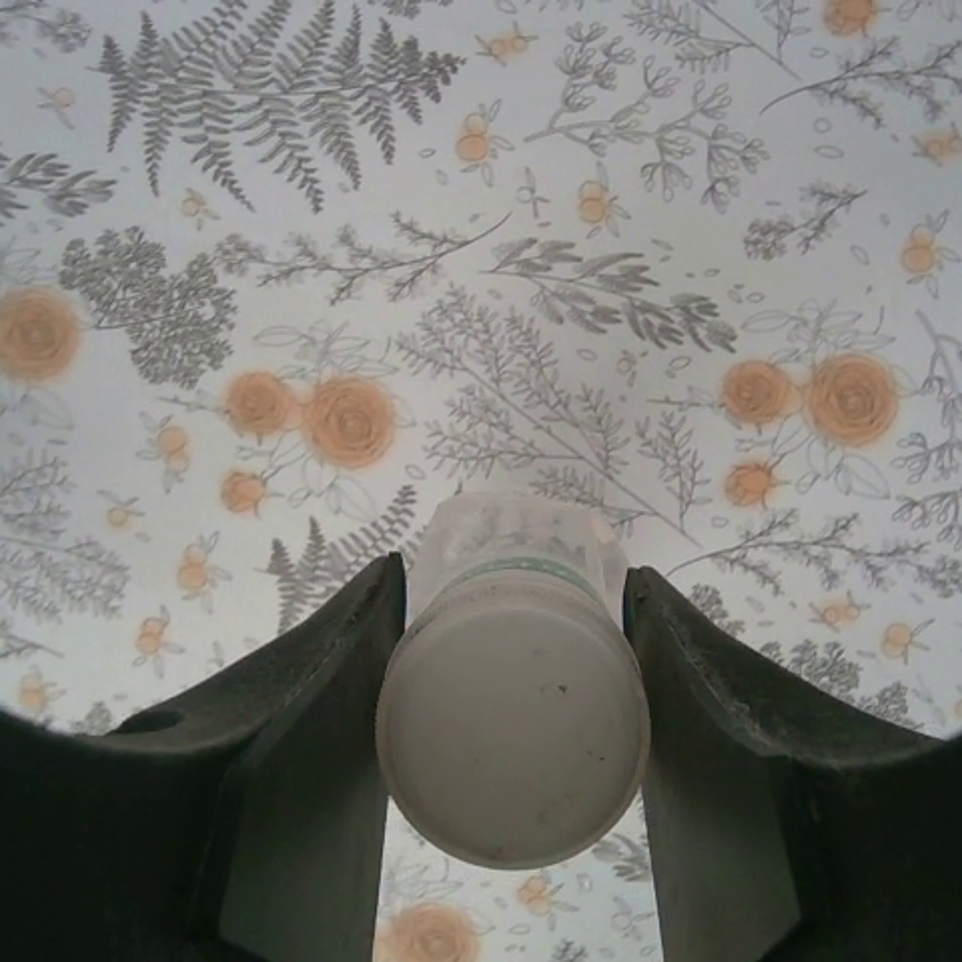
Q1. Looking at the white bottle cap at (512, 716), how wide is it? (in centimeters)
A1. 3.9 centimeters

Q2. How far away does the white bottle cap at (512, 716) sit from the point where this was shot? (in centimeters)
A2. 11.2 centimeters

